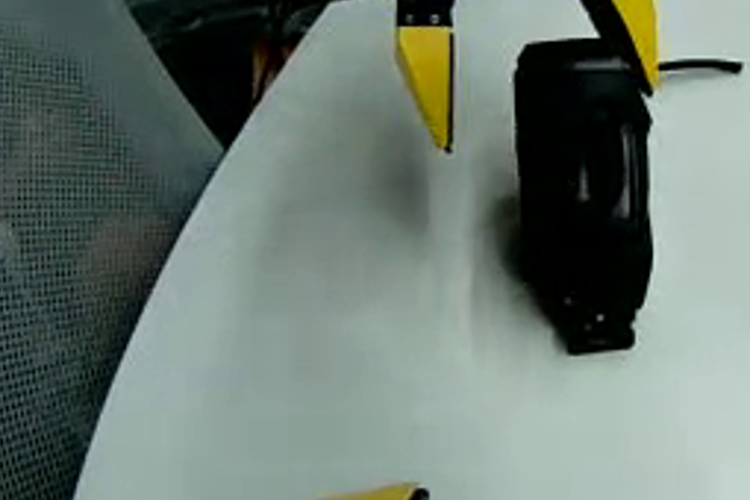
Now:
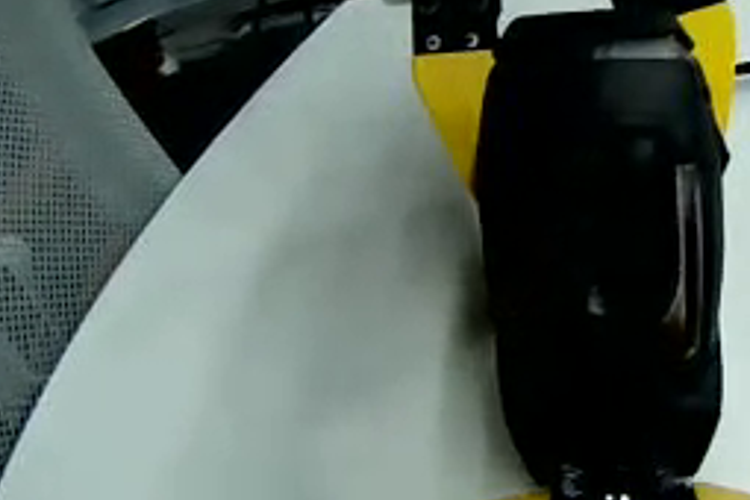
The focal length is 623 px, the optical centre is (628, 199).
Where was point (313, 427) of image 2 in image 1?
[383, 315]
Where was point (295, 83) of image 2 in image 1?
[303, 76]
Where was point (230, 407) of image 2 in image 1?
[314, 309]
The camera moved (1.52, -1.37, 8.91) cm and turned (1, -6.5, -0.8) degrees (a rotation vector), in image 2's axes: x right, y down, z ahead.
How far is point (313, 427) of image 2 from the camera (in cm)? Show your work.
In image 1: (383, 315)
Lens distortion: too large to triangulate
Depth by eye ≈ 14.4 cm
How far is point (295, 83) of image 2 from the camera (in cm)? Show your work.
In image 1: (303, 76)
Lens distortion: too large to triangulate
Depth by eye ≈ 33.1 cm
